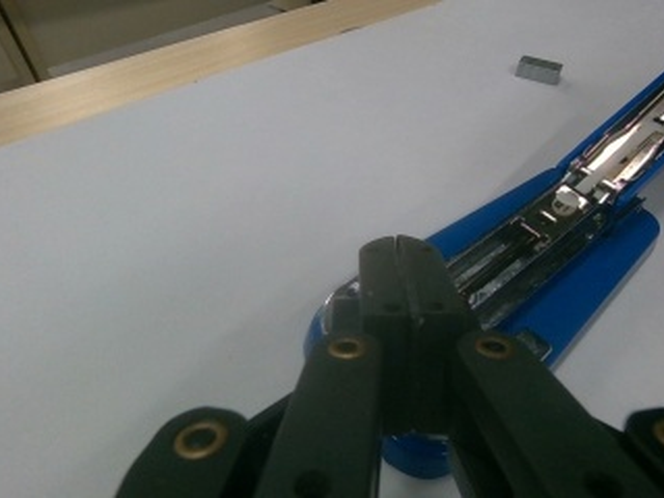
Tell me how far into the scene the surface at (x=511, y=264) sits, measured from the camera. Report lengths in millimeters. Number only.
119
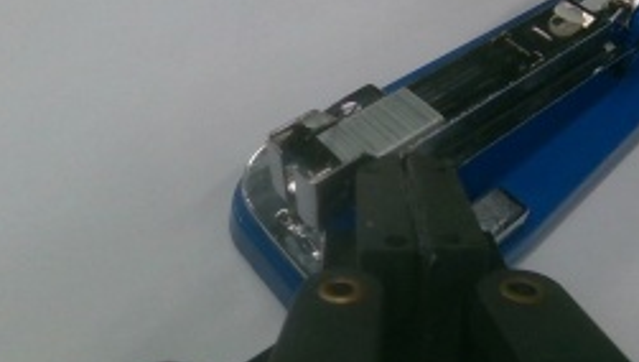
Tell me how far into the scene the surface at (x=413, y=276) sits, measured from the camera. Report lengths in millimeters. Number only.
74
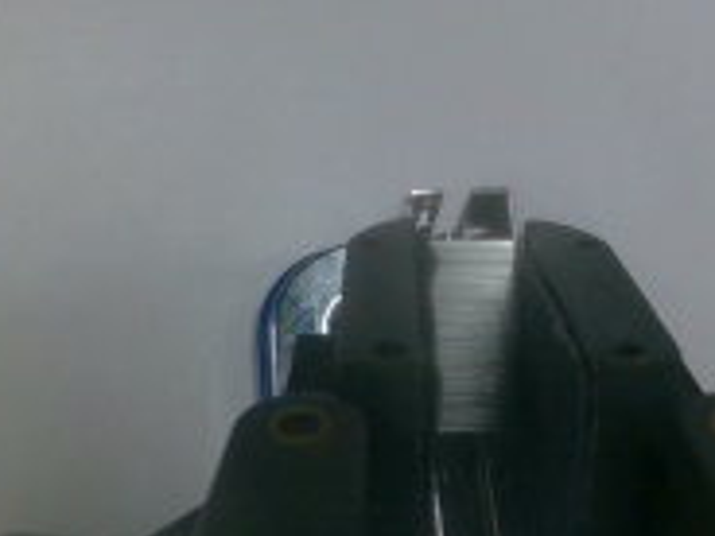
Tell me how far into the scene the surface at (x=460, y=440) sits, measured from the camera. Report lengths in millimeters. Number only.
96
